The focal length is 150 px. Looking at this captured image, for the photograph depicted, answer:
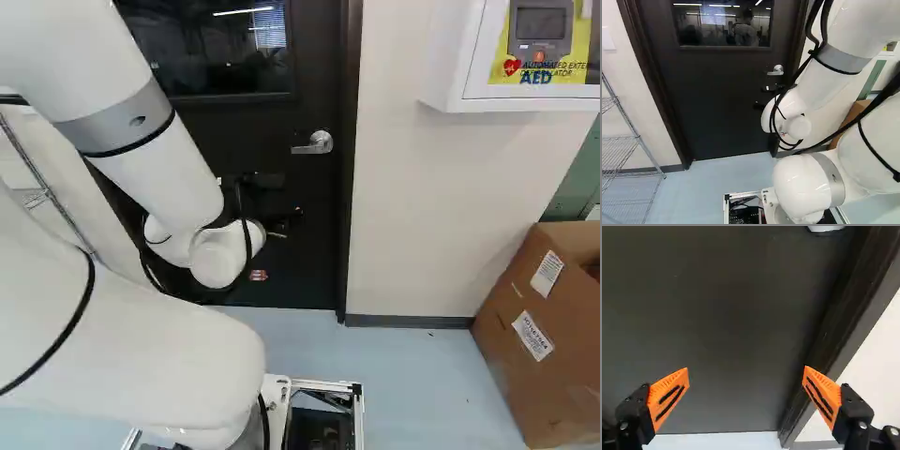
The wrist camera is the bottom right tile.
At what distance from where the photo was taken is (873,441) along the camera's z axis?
10.5cm

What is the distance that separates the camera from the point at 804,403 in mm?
549

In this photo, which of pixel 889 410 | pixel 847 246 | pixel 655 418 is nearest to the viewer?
pixel 655 418

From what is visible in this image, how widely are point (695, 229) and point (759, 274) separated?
0.14m

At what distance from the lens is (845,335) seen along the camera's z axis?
1.089 ft

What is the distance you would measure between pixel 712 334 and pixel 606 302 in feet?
0.83

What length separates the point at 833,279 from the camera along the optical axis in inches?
13.19

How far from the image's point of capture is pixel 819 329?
1.377 ft

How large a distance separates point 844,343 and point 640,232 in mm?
451

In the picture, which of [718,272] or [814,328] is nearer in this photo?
[718,272]

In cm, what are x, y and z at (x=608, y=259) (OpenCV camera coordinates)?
(-27.8, -15.4, 28.2)

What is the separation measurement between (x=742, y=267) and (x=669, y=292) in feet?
0.56

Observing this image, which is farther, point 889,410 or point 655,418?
point 889,410

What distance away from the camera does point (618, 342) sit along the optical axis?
0.42 metres

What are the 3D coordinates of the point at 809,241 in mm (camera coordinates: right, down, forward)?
(106, -177, 284)

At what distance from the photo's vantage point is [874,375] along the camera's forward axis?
1.653 ft

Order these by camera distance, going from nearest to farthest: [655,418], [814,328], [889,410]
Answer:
[655,418], [814,328], [889,410]

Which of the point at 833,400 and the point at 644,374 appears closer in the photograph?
the point at 833,400

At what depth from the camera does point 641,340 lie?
0.42 meters

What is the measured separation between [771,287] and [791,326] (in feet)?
0.42

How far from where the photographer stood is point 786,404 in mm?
702

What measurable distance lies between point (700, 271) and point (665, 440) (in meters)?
1.00

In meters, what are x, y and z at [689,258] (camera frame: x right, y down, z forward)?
(-0.119, -0.154, 0.290)
